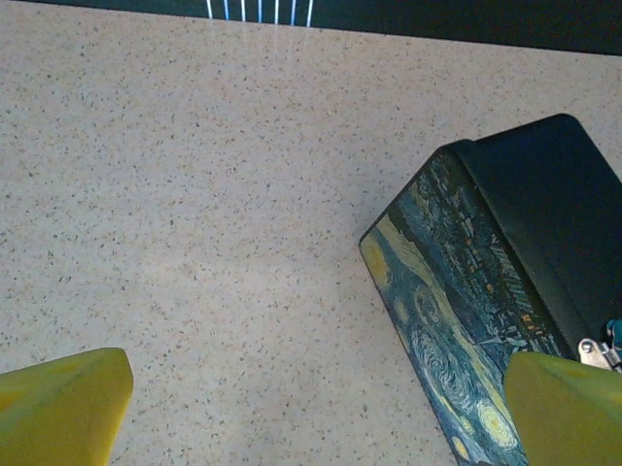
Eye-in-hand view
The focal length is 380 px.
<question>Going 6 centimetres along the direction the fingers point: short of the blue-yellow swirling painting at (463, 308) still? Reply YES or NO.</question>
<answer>YES.</answer>
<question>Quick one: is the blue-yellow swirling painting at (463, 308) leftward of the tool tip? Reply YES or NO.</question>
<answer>NO.</answer>
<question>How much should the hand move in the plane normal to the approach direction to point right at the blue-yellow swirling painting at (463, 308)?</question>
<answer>Right: 8.7 centimetres, down: 7.0 centimetres.</answer>
